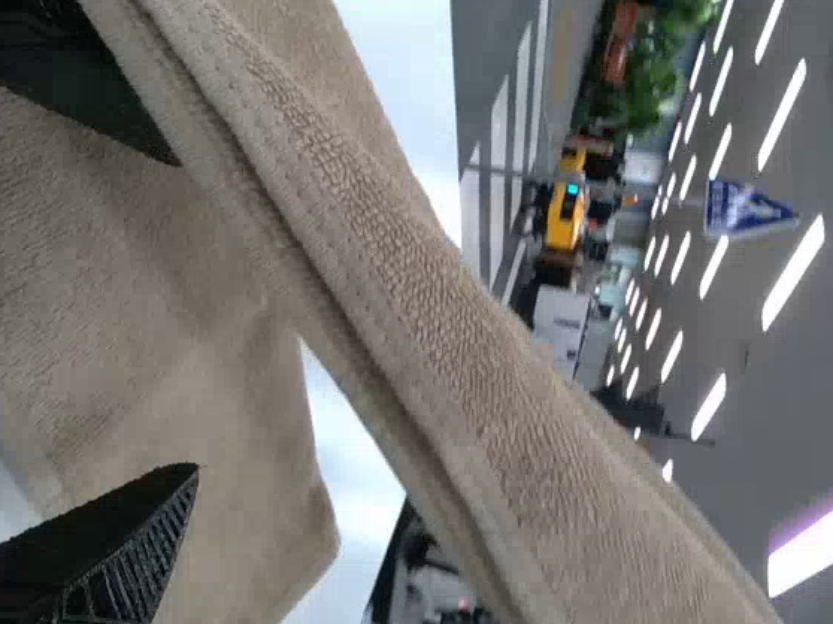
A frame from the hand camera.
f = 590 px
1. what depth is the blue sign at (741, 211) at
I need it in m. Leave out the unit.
3.193
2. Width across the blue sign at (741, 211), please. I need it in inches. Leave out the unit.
18.2
